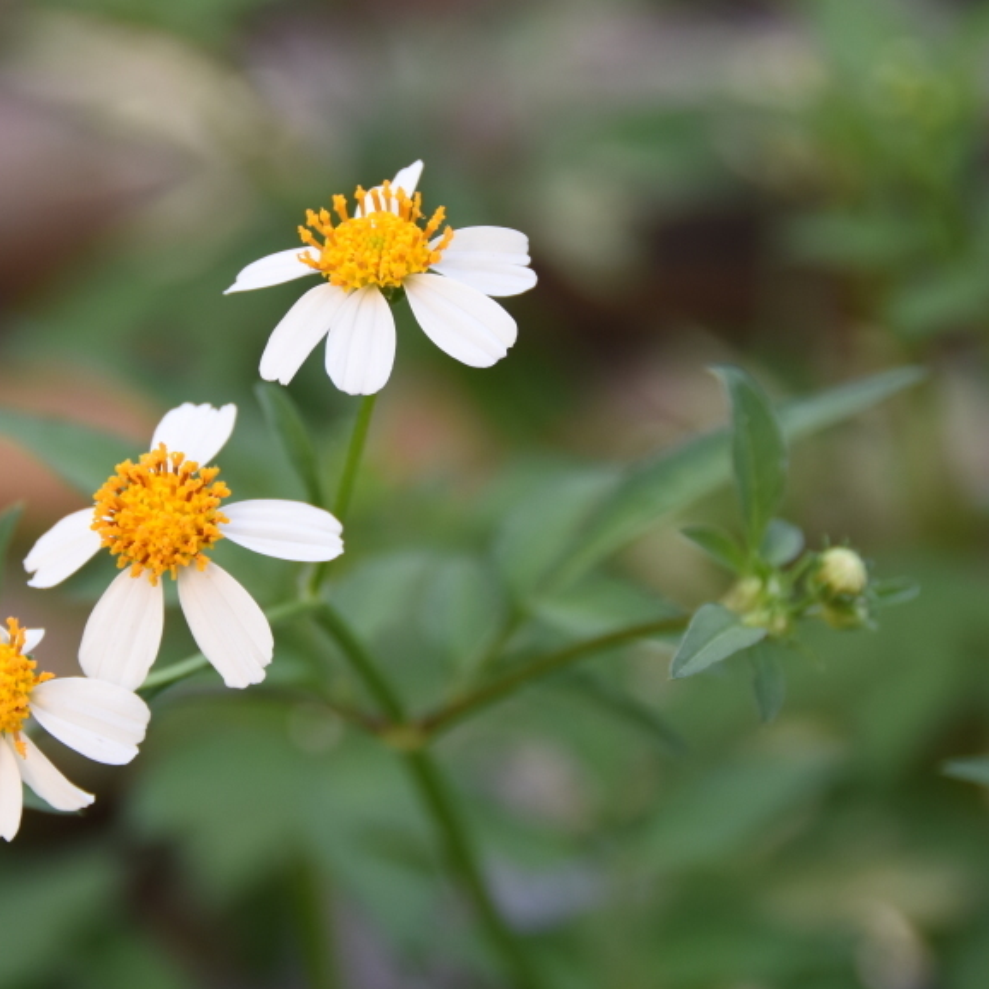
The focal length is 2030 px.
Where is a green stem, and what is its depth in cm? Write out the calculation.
Position in the image: (539, 669)
Edges: (420, 722), (683, 613)
Span in pixels = sqrt((683 - 420)^2 + (722 - 613)^2) = 285 px
Physical span ≈ 2.1 cm
Distance = focal length * physical span / span in pixels = 2030 * 2.1 / 285 = 15.0 cm
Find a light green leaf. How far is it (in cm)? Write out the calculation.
Position in the image: (705, 471)
Edges: (551, 570), (916, 367)
Span in pixels = sqrt((916 - 551)^2 + (570 - 367)^2) = 418 px
Physical span ≈ 3.2 cm
Distance = focal length * physical span / span in pixels = 2030 * 3.2 / 418 = 15.5 cm
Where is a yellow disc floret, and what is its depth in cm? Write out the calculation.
Position in the image: (373, 238)
Edges: (298, 254), (450, 230)
Span in pixels = sqrt((450 - 298)^2 + (254 - 230)^2) = 154 px
Physical span ≈ 1.1 cm
Distance = focal length * physical span / span in pixels = 2030 * 1.1 / 154 = 14.5 cm
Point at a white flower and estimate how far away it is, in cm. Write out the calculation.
Position in the image: (178, 543)
Edges: (79, 663), (233, 408)
Span in pixels = sqrt((233 - 79)^2 + (663 - 408)^2) = 298 px
Physical span ≈ 2.1 cm
Distance = focal length * physical span / span in pixels = 2030 * 2.1 / 298 = 14.3 cm
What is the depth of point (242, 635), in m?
0.140
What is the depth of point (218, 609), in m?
0.141
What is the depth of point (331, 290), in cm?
14.4
